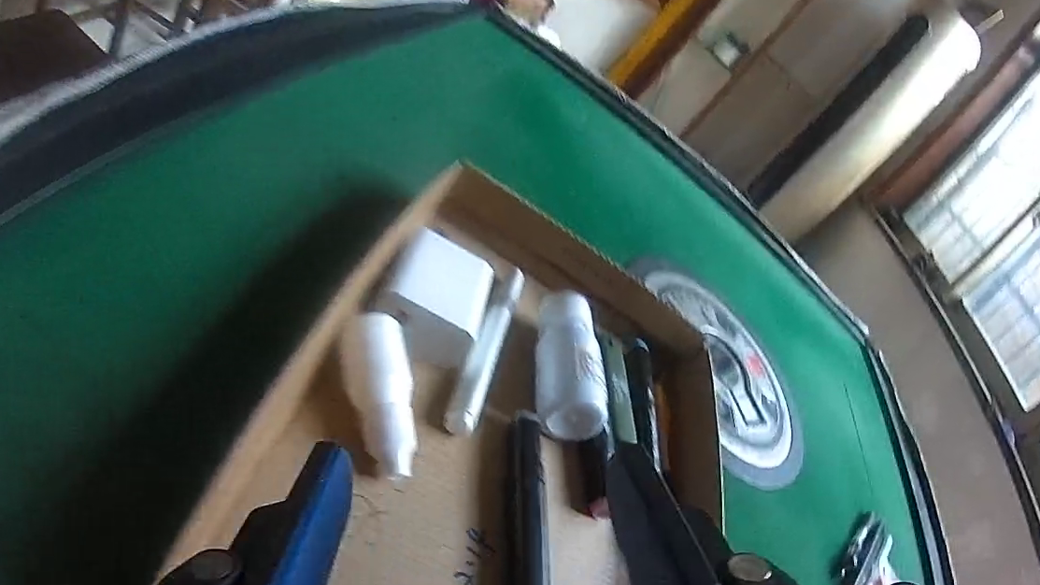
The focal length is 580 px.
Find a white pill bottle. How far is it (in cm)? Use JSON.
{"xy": [567, 364], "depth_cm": 27.1}
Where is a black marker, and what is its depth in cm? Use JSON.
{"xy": [528, 578], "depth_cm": 20.4}
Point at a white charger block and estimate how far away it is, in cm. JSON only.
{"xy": [442, 297], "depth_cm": 25.7}
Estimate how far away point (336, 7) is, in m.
0.452
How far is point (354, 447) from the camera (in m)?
0.213
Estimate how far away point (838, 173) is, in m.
1.894
